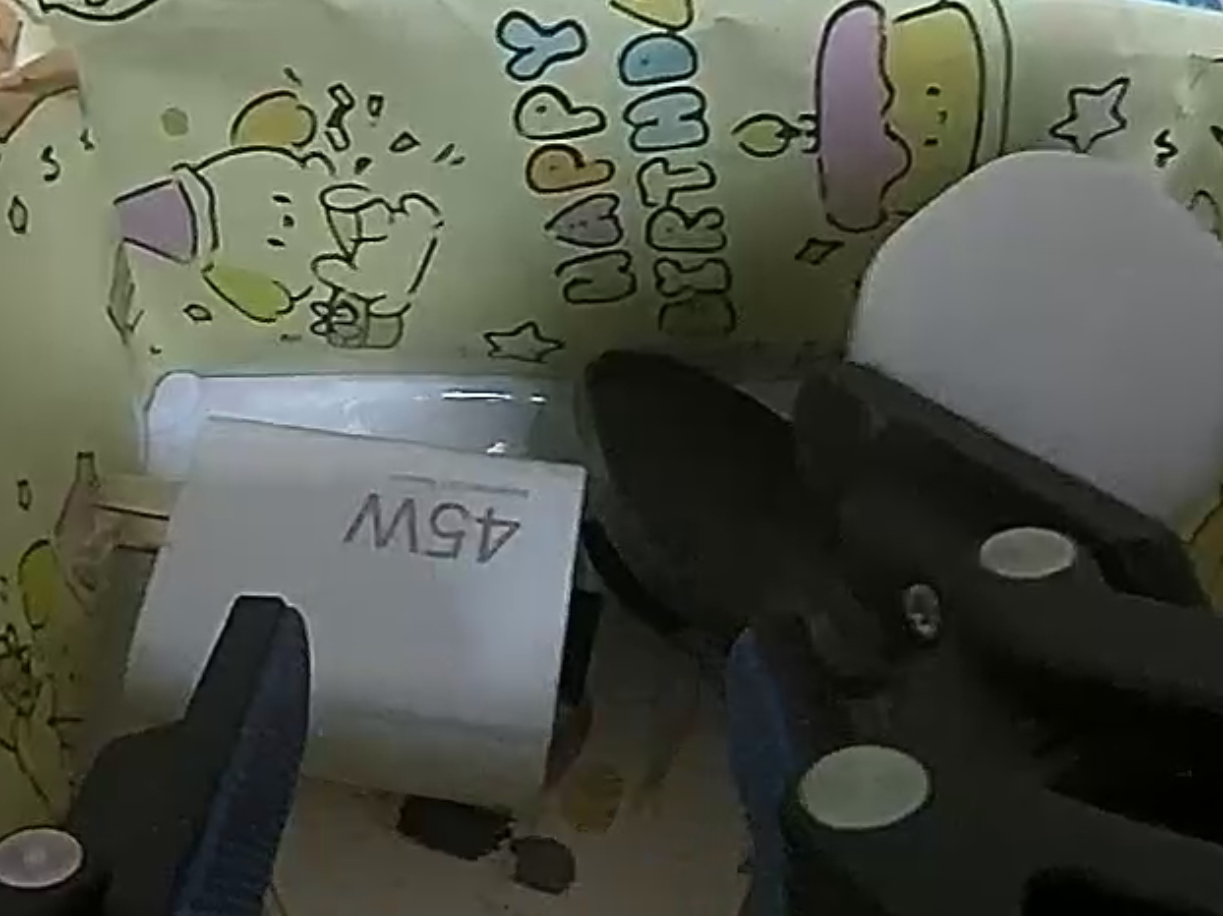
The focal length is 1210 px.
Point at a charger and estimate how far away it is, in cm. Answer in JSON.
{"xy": [368, 620], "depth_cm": 15.1}
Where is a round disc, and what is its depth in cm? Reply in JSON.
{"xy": [653, 895], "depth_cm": 15.6}
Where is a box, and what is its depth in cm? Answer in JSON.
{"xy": [889, 69], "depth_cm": 16.1}
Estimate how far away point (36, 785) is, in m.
0.135
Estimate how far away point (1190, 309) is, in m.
0.116
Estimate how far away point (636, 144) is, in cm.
16.9
